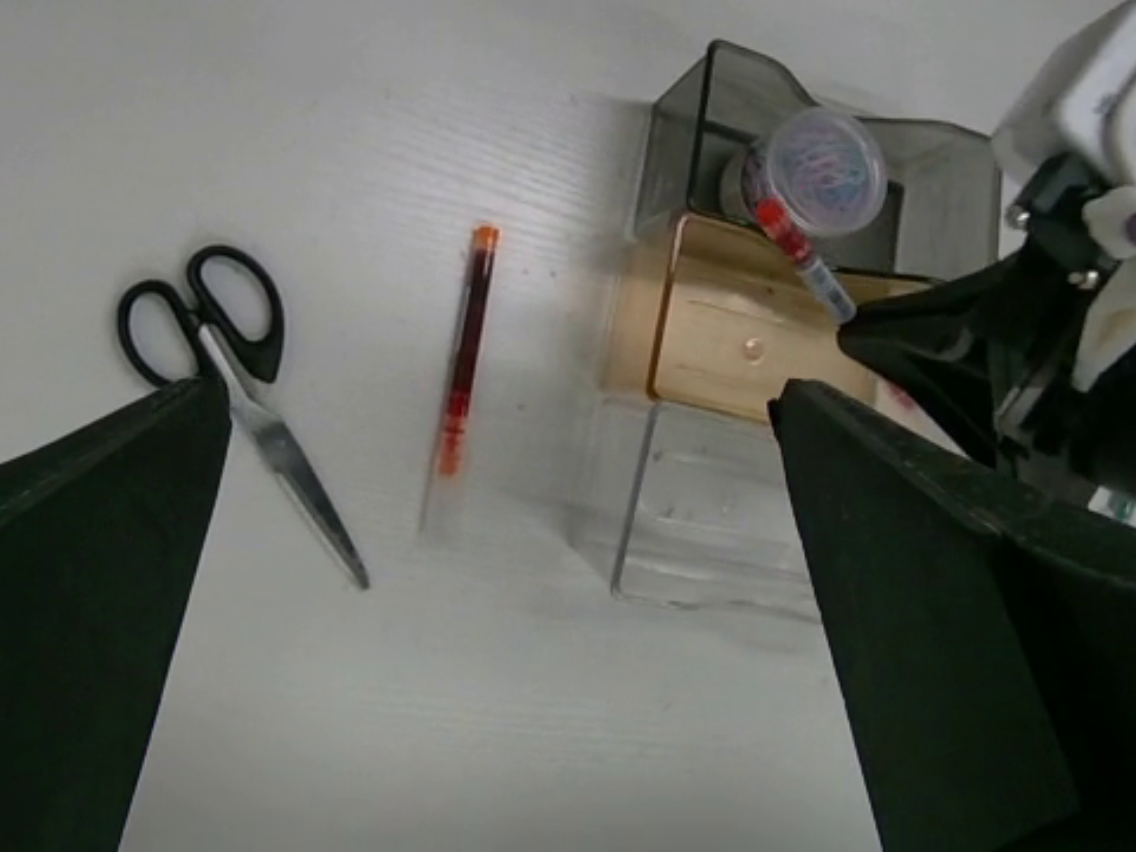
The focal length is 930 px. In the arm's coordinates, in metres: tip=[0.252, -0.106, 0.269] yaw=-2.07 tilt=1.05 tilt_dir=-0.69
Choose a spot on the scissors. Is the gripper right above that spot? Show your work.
Scissors: at (202, 318)
Going straight down, the gripper lands at: (337, 414)
Gap right in the picture ≈ -0.056 m
Gap up in the picture ≈ 0.039 m
Picture right, in the arm's axes = (cos(yaw), sin(yaw)) = (cos(-2.07), sin(-2.07)) = (-0.479, -0.878)
Picture up, in the arm's axes = (-sin(yaw), cos(yaw)) = (0.878, -0.479)
Move = gap right × picture right + gap up × picture up = -0.056 × (-0.479, -0.878) + 0.039 × (0.878, -0.479) = (0.061, 0.030) m
New position = tip + move = (0.252, -0.106) + (0.061, 0.030) = (0.313, -0.076) m
Length of the move = √(0.061² + 0.030²) = 0.068 m
Lined up (within 0.02 m)? 0.068 ≥ 0.02, so no
